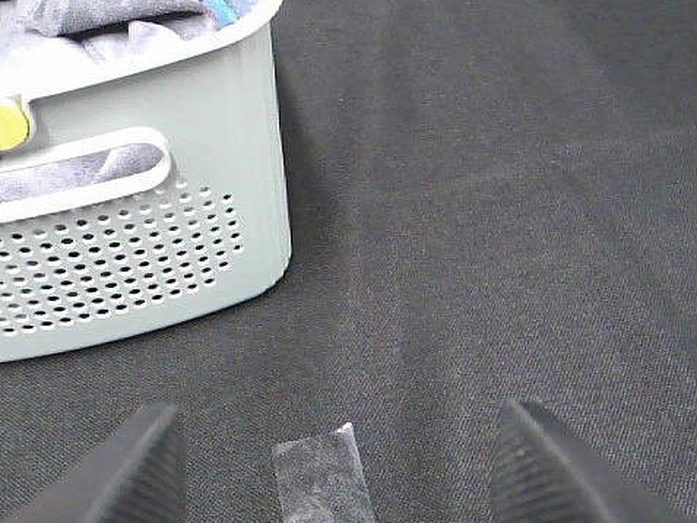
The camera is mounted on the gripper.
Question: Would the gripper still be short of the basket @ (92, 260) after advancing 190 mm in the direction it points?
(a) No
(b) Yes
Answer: b

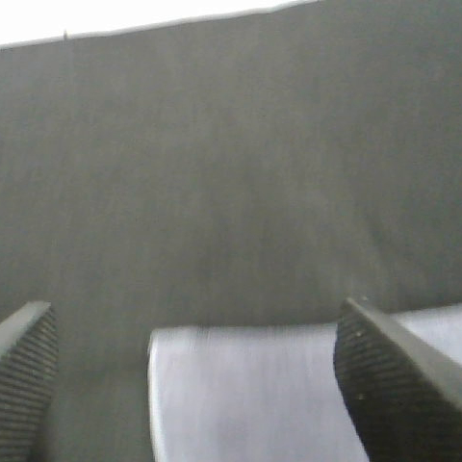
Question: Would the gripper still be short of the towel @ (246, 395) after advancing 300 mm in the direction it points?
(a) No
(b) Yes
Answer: a

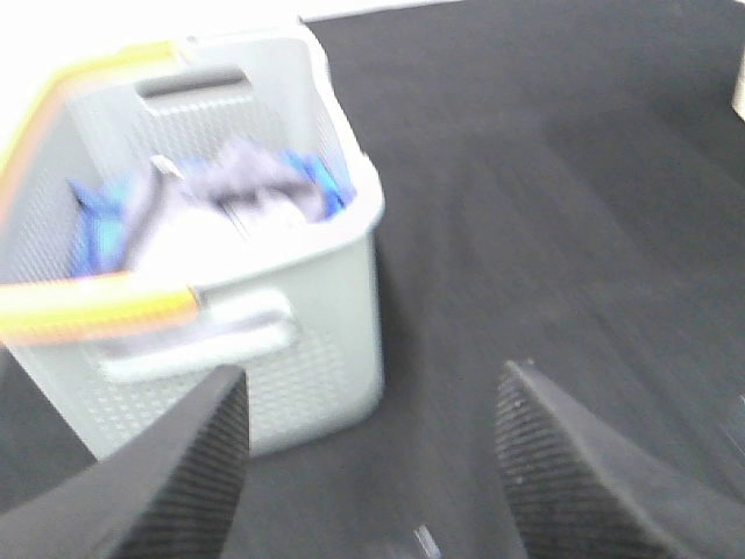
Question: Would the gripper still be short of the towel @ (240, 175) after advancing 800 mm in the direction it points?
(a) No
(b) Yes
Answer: a

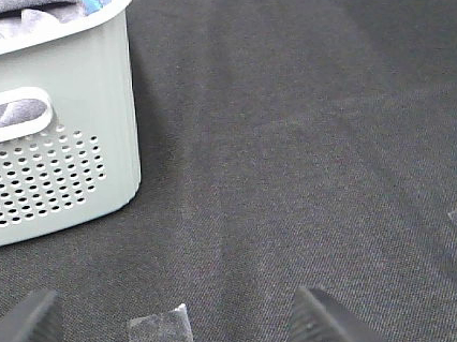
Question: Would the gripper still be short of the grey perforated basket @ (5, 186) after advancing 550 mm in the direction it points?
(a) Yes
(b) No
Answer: b

